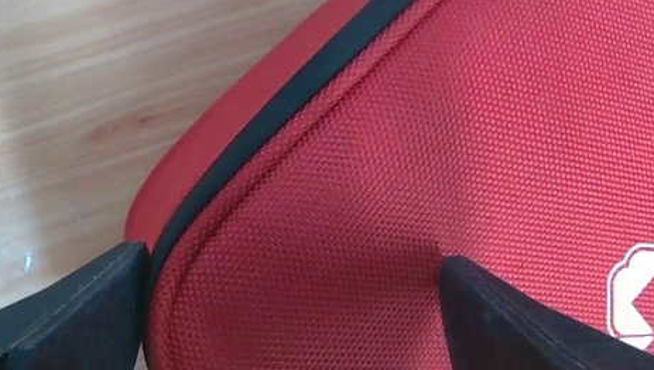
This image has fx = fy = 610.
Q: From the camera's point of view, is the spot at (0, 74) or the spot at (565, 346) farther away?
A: The spot at (0, 74)
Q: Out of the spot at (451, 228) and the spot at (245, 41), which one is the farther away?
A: The spot at (245, 41)
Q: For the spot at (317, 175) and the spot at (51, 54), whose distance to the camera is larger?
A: The spot at (51, 54)
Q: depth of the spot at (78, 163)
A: 0.212 m
